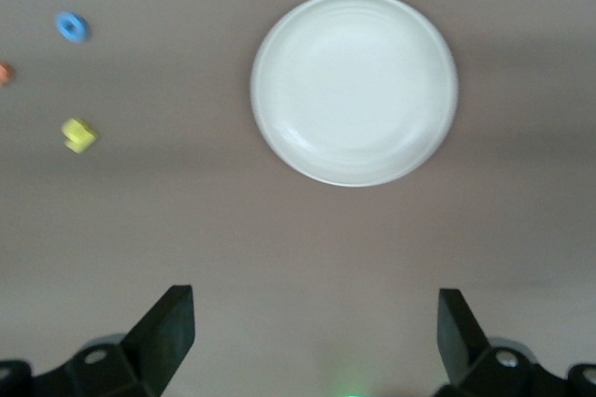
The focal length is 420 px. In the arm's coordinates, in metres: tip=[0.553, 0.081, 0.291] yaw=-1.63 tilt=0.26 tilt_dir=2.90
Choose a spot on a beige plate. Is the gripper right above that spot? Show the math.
Beige plate: at (354, 87)
Spot straight below the gripper: (346, 102)
Gap right in the image ≈ 0.008 m
Gap up in the image ≈ 0.016 m
Image right, in the arm's axes = (cos(yaw), sin(yaw)) = (cos(-1.63), sin(-1.63)) = (-0.059, -0.998)
Image up, in the arm's axes = (-sin(yaw), cos(yaw)) = (0.998, -0.059)
Move = gap right × image right + gap up × image up = 0.008 × (-0.059, -0.998) + 0.016 × (0.998, -0.059) = (0.015, -0.009) m
New position = tip + move = (0.553, 0.081) + (0.015, -0.009) = (0.568, 0.072) m
Length of the move = √(0.015² + (-0.009)²) = 0.017 m
Lined up (within 0.02 m)? 0.017 < 0.02, so yes
